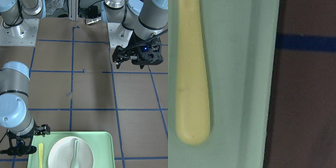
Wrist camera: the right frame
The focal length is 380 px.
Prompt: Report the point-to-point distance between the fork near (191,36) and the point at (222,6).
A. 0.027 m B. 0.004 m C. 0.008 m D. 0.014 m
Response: A.

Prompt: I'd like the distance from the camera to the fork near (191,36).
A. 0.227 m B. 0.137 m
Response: A.

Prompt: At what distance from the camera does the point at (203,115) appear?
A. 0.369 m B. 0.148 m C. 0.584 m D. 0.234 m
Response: D.

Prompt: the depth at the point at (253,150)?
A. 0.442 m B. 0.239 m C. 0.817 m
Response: B.

